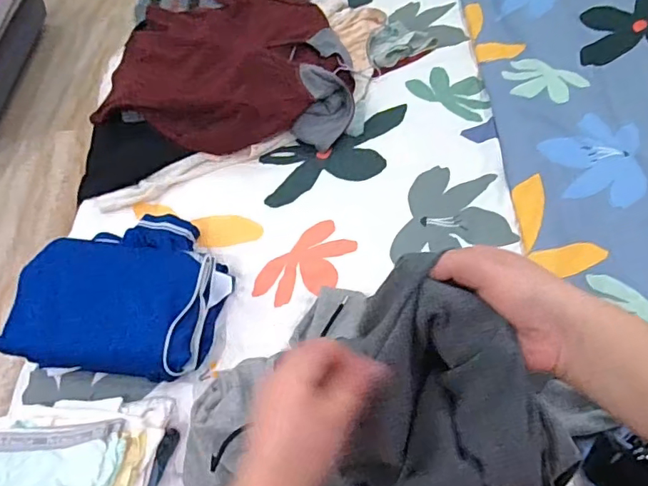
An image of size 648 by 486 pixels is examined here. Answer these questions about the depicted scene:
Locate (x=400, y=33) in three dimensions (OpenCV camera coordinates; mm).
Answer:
(202, -551, 1351)

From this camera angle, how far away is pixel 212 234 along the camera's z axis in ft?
3.444

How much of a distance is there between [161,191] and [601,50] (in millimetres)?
1060

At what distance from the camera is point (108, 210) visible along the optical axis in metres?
1.093

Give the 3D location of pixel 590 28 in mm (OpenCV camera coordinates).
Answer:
(651, -524, 1225)

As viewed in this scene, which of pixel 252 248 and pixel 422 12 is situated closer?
pixel 252 248

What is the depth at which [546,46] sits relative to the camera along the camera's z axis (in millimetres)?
1207

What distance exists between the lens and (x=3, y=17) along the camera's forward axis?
229.3 cm

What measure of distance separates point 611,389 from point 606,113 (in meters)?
0.965

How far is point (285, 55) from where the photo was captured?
48.39 inches

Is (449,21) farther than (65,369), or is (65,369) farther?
(449,21)

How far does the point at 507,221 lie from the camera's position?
0.970 m

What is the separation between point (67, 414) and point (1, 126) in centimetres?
211.0

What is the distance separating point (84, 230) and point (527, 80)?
102.2 cm

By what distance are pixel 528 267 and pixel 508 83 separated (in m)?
0.997

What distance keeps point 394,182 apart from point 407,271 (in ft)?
2.507

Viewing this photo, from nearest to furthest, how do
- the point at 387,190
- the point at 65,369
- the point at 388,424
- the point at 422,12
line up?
the point at 388,424, the point at 65,369, the point at 387,190, the point at 422,12

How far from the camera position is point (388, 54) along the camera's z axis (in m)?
1.303

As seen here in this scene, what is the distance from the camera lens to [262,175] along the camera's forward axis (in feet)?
3.697

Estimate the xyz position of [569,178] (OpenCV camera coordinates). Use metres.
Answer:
(0.487, -0.128, 0.988)

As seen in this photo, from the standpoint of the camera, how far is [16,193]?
80.74 inches

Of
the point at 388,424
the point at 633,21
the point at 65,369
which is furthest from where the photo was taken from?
the point at 633,21

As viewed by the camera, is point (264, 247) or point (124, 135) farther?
point (124, 135)
